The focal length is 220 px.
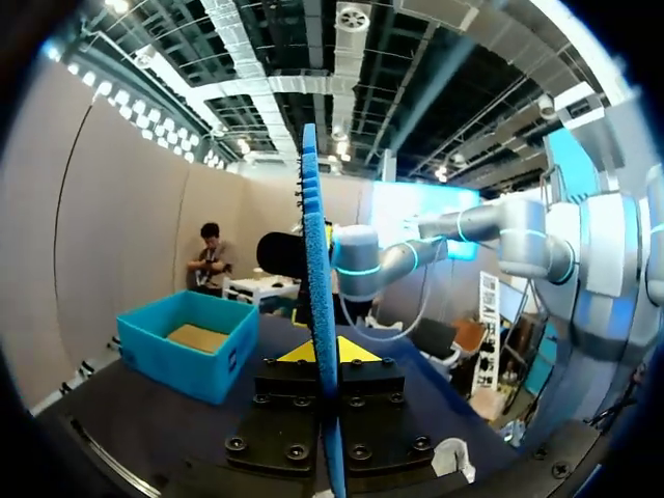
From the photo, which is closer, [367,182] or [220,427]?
[220,427]

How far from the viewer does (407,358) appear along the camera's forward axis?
2.394ft

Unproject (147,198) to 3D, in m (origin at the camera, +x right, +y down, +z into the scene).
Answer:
(-1.635, -0.499, 1.418)

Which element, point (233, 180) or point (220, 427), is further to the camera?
point (233, 180)

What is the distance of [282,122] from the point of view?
15.626 ft

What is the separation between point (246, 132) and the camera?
5.500 meters

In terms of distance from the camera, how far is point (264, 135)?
18.879ft

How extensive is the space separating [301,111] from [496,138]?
5.285 m

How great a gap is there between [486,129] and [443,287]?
16.556 feet

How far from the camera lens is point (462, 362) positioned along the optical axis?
5.464 feet

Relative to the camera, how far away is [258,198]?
2.532m

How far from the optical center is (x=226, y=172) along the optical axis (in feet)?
7.663

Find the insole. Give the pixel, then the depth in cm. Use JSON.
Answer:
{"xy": [313, 270], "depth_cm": 7.5}

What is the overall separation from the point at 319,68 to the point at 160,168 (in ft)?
11.971

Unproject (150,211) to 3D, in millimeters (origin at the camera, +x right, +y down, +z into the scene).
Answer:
(-1644, -396, 1491)

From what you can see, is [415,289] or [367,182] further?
[367,182]

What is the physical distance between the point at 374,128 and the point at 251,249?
510.7 cm

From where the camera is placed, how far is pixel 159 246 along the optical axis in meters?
1.693
